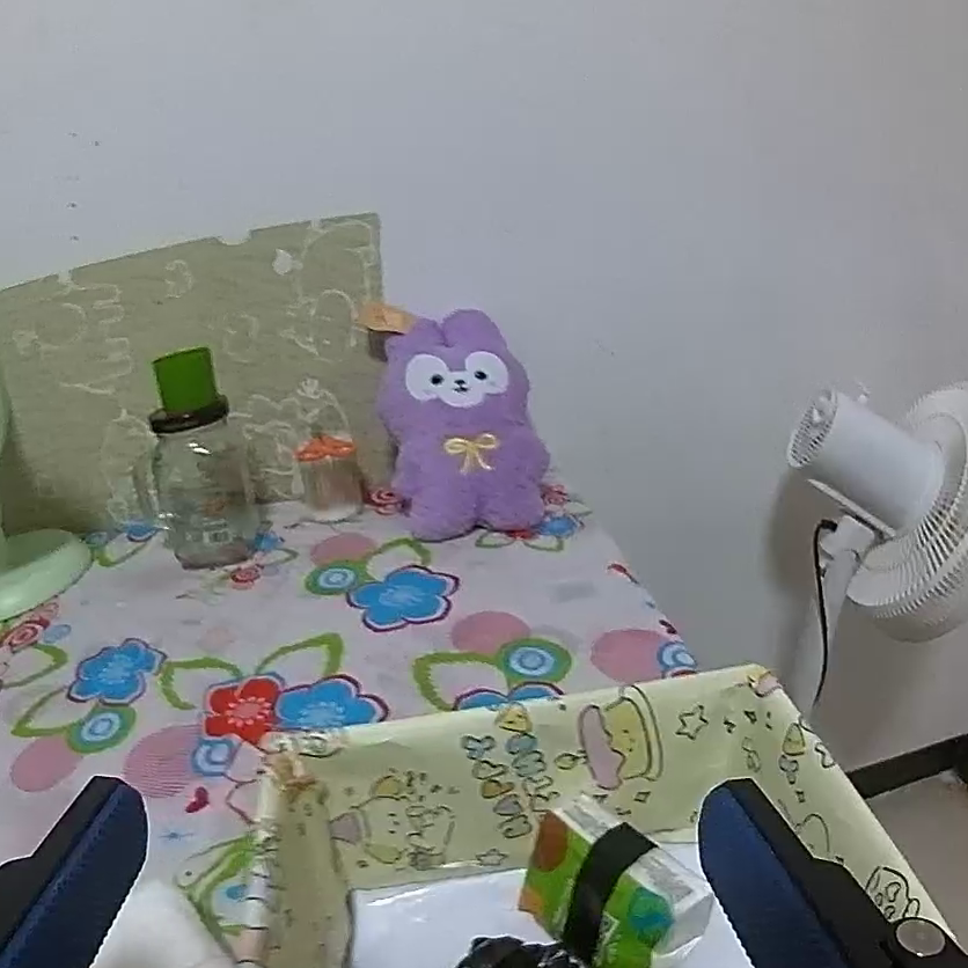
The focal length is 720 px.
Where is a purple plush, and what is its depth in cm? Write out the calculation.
Pixel: (468, 432)
Edge pixels: (392, 443), (530, 414)
Span in the image = sqrt((530 - 392)**2 + (443 - 414)**2) = 141 px
True span ~ 12.8 cm
Distance = focal length * true span / span in the image = 720 * 12.8 / 141 = 65.4 cm
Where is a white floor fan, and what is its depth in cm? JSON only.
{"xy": [914, 513], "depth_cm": 60.0}
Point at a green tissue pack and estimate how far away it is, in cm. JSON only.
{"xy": [613, 895], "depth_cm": 23.1}
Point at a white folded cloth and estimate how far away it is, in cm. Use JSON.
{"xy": [161, 965], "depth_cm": 24.3}
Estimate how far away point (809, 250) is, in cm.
66.4
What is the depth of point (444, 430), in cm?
60.8
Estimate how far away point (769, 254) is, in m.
0.665
